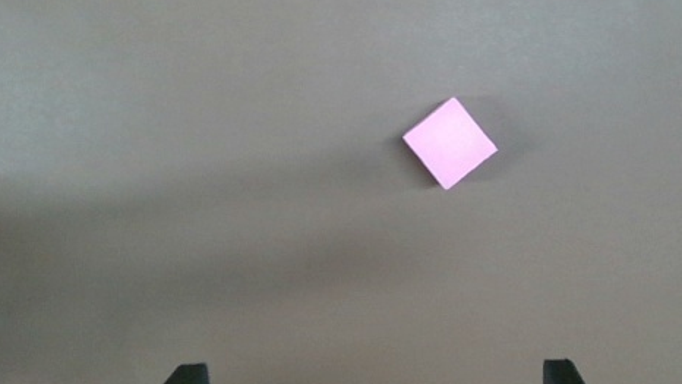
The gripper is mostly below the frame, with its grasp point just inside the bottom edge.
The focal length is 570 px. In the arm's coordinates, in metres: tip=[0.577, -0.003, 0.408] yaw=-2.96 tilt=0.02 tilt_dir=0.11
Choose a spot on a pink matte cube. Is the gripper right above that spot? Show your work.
Pink matte cube: at (450, 144)
Going straight down, the gripper lands at: (411, 174)
Gap right in the picture ≈ 0.036 m
Gap up in the picture ≈ 0.035 m
Picture right, in the arm's axes = (cos(yaw), sin(yaw)) = (cos(-2.96), sin(-2.96)) = (-0.984, -0.181)
Picture up, in the arm's axes = (-sin(yaw), cos(yaw)) = (0.181, -0.984)
Move = gap right × picture right + gap up × picture up = 0.036 × (-0.984, -0.181) + 0.035 × (0.181, -0.984) = (-0.029, -0.041) m
Goal = tip + move = (0.577, -0.003) + (-0.029, -0.041) = (0.548, -0.044) m
Distance to move = √((-0.029)² + (-0.041)²) = 0.050 m
Lined up (within 0.02 m)? 0.050 ≥ 0.02, so no
